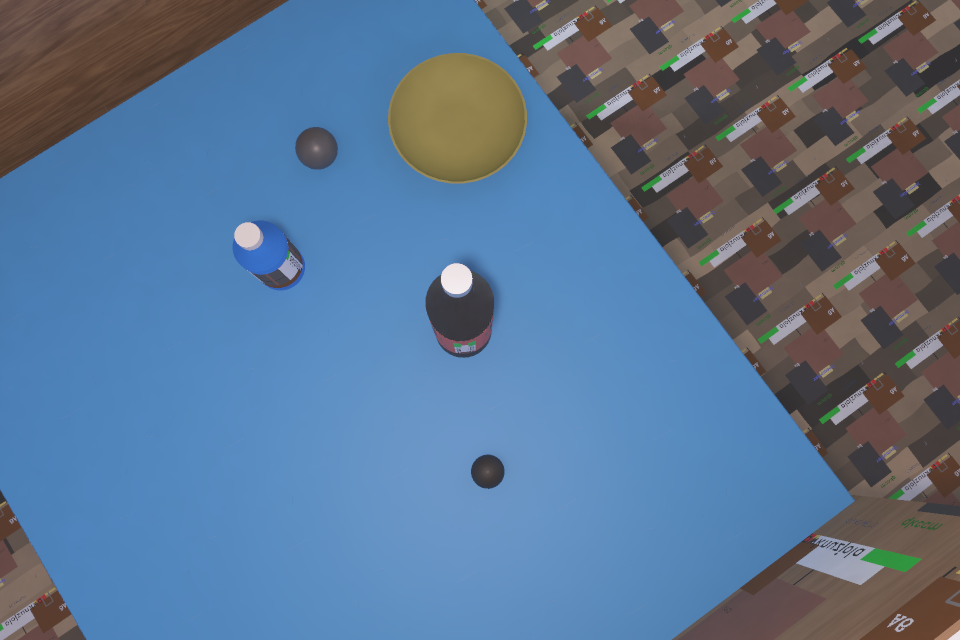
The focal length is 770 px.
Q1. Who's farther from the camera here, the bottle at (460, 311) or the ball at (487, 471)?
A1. ball

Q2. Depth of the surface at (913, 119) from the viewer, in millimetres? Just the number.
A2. 1870

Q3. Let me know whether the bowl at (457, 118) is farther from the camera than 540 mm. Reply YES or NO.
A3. YES.

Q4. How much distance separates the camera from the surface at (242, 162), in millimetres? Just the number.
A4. 1076

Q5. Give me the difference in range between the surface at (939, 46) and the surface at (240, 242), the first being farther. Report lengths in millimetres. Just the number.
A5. 1009

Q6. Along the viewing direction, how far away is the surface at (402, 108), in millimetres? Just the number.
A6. 1065

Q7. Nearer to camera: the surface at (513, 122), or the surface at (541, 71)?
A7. surface at (513, 122)

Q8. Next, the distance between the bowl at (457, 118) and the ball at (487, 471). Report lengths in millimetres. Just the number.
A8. 488

